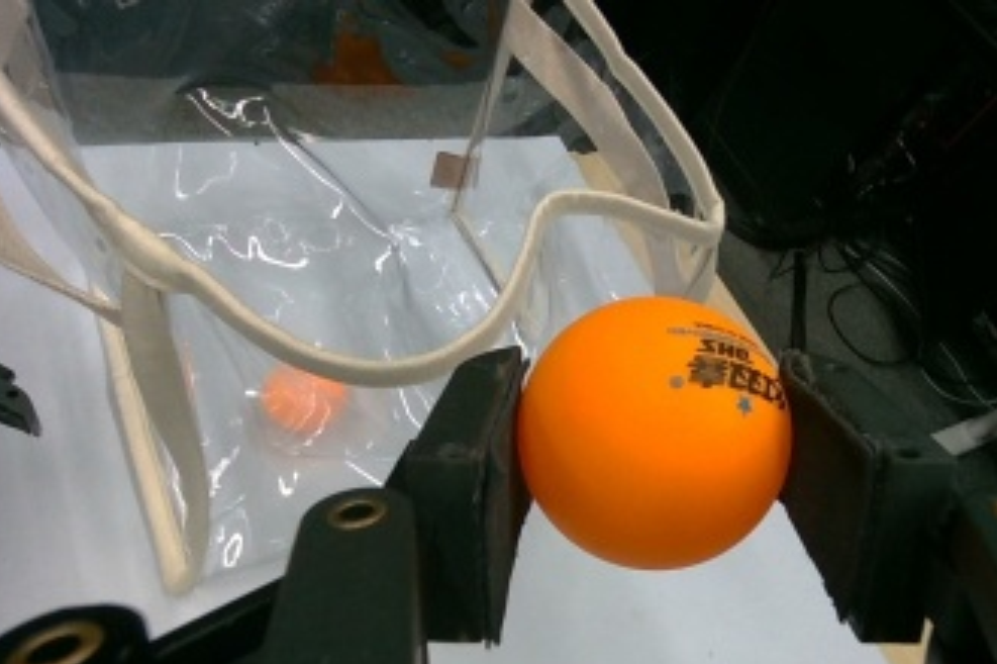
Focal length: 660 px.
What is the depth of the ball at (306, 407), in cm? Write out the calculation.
Physical span ~ 4.0 cm
Endpoints: (263, 393), (337, 418)
Span in the image = sqrt((337 - 263)**2 + (418 - 393)**2) = 78 px
Distance from the camera = focal length * physical span / span in the image = 660 * 4.0 / 78 = 33.8 cm
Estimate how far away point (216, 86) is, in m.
0.35
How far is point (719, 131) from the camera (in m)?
1.51
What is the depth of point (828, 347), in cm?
157.0
